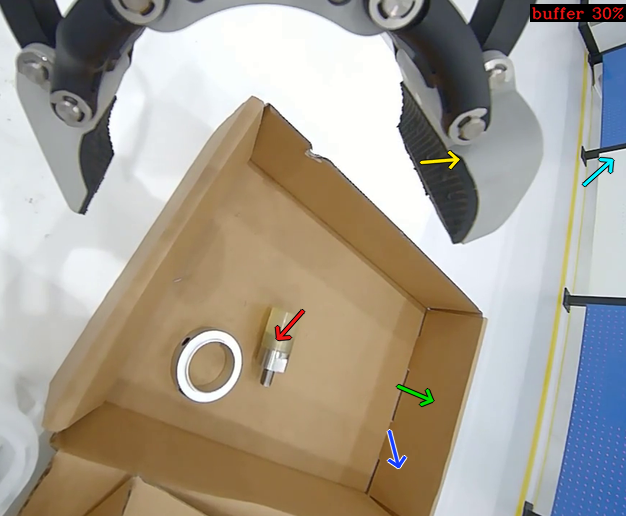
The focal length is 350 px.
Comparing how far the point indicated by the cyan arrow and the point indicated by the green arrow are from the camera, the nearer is the point indicated by the green arrow.
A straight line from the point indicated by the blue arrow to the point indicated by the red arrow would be 19 cm long.
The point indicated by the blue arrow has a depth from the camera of 35 cm.
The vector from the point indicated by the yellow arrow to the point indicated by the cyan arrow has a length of 340 cm.
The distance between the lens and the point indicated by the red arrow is 27 cm.
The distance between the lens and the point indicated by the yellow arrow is 9 cm.
